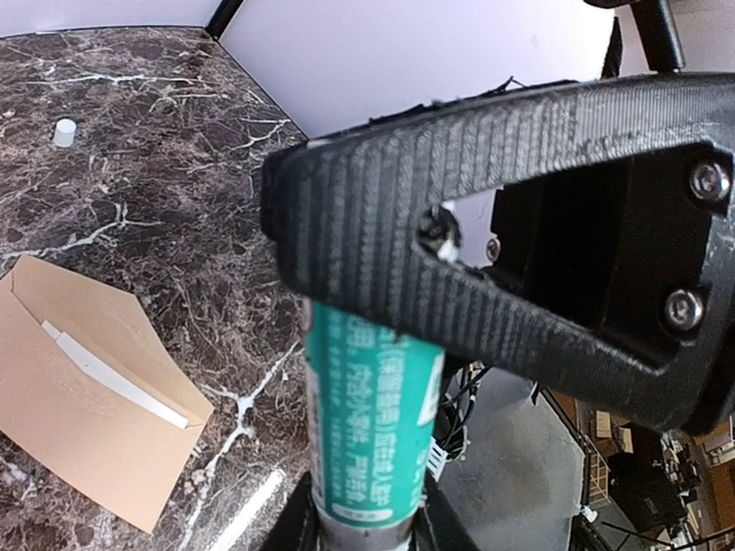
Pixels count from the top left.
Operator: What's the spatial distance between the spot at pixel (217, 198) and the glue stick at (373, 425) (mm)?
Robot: 447
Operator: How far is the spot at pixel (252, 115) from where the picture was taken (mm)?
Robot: 591
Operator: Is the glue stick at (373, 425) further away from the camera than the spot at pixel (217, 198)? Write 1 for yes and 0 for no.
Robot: 0
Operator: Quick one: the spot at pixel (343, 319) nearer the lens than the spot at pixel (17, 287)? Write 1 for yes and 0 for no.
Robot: 1
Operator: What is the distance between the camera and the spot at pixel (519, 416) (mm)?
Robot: 637
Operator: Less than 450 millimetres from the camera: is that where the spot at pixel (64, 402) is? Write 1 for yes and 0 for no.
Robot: 1
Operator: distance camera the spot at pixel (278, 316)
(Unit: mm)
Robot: 425
